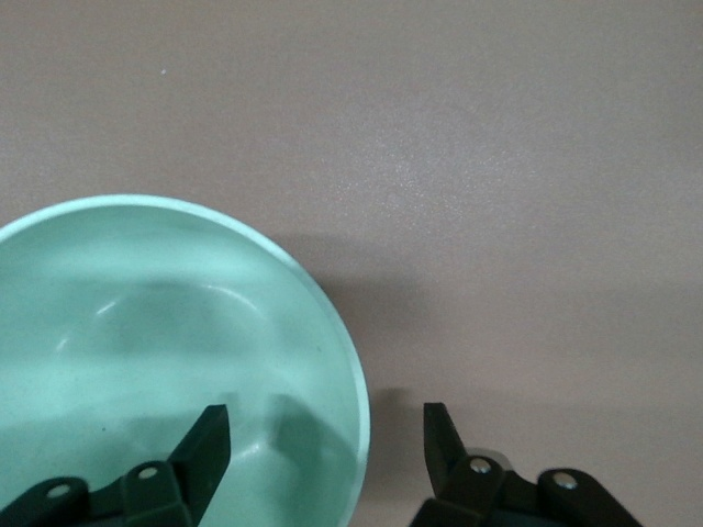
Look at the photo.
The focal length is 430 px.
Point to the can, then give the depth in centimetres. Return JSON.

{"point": null, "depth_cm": null}

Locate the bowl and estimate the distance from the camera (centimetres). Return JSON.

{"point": [166, 351], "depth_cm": 15.7}

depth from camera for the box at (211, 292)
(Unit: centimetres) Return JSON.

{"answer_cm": null}

